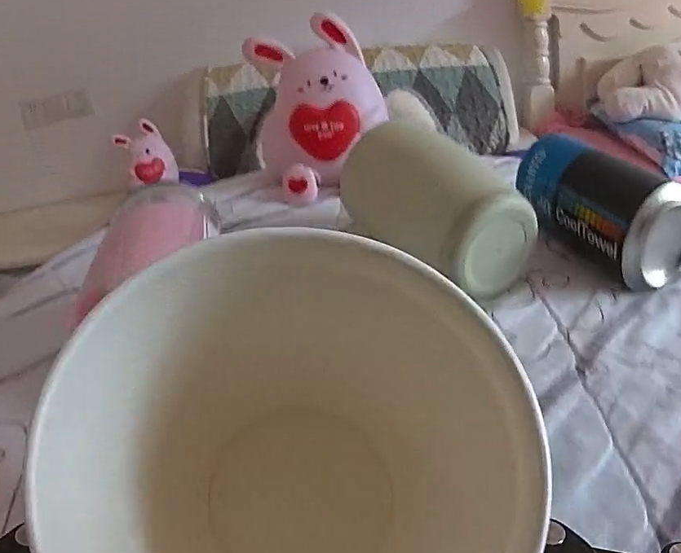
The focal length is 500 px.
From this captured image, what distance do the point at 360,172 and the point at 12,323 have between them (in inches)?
9.25

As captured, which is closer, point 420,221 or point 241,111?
point 420,221

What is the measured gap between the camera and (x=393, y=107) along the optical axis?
969 millimetres

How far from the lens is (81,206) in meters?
1.330

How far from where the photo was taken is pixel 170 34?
1.156m

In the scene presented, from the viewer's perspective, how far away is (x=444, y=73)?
104.3 cm

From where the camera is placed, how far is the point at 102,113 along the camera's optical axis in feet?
4.126

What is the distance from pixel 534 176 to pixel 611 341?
0.130 m

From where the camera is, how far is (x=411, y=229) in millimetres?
256

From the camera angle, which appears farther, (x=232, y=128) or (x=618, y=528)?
(x=232, y=128)

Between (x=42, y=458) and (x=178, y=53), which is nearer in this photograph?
(x=42, y=458)

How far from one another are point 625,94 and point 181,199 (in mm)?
1095

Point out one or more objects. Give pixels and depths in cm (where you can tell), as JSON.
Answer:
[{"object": "pale green jar", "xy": [439, 208], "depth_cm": 24.0}, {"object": "white paper cup", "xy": [289, 485]}, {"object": "red heart", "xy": [317, 115], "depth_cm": 39.7}, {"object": "pink glass jar", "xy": [150, 245]}]

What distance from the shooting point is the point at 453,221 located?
233 millimetres

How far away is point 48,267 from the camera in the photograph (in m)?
0.340

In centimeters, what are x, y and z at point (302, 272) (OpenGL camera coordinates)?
(-0.6, 0.1, -8.2)

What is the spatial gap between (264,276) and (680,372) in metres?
0.196

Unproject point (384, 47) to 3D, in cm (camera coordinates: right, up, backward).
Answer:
(11.5, 54.8, -111.8)
